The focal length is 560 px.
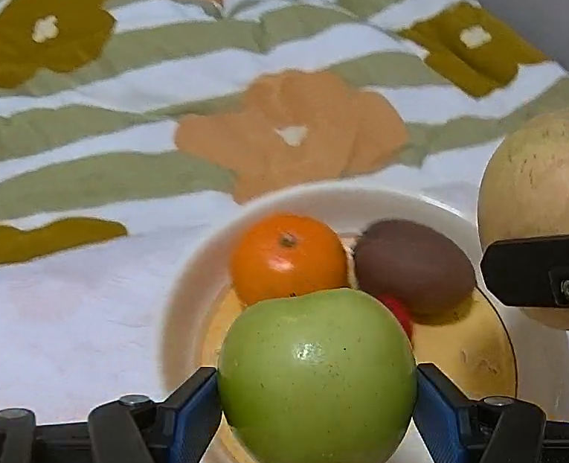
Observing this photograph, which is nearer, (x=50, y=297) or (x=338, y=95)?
(x=50, y=297)

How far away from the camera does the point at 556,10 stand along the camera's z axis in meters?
0.97

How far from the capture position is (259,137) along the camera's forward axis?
667 millimetres

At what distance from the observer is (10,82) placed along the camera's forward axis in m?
0.75

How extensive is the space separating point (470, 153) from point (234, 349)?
1.873 feet

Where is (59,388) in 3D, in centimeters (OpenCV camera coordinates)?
(-11.7, 7.9, 26.1)

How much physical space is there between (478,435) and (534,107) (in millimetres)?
671

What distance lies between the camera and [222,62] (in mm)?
740

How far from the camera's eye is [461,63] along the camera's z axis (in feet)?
2.58

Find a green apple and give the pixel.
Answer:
[319,388]

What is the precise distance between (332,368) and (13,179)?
622 millimetres

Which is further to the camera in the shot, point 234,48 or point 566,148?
point 234,48

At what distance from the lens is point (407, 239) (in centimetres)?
27.5

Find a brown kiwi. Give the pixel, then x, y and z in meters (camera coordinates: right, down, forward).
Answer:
(414, 265), at (0.064, 0.016, 0.267)

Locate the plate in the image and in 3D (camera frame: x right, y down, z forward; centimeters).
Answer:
(195, 272), at (-4.5, 2.0, 27.6)

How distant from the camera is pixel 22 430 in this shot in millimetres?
88

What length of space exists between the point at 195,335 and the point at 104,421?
17.5 cm

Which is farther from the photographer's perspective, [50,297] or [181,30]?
[181,30]

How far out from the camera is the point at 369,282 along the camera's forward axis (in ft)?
0.90

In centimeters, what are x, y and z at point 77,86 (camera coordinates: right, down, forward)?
(-29.5, -20.6, 73.2)
